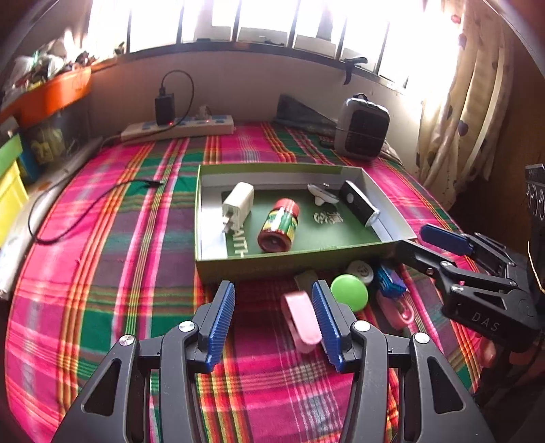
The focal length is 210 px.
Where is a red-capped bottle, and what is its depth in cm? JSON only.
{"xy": [279, 228], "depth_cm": 18.8}
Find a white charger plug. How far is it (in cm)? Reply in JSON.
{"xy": [238, 204], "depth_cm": 19.8}
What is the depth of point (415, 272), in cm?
21.6
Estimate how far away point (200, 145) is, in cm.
36.3
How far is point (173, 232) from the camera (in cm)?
20.7
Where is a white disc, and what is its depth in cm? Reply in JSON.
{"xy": [361, 271], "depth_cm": 18.4}
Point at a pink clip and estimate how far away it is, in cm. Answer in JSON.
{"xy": [301, 320], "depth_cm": 14.1}
